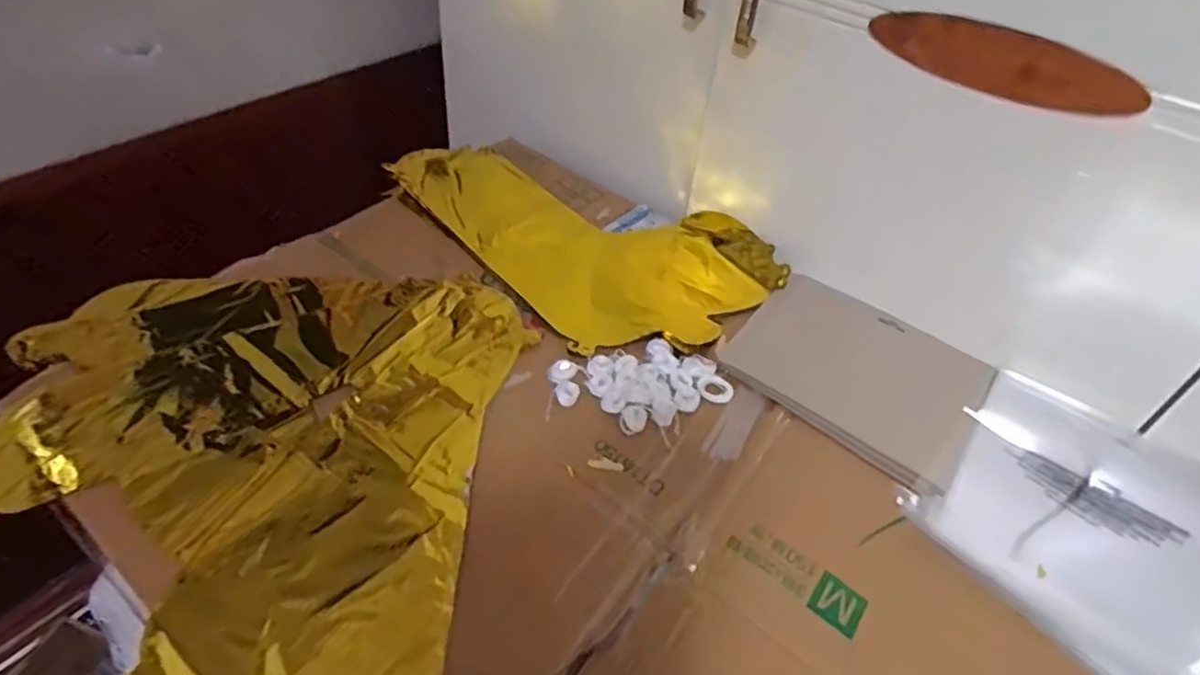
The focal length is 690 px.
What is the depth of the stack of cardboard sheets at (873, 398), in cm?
61.6
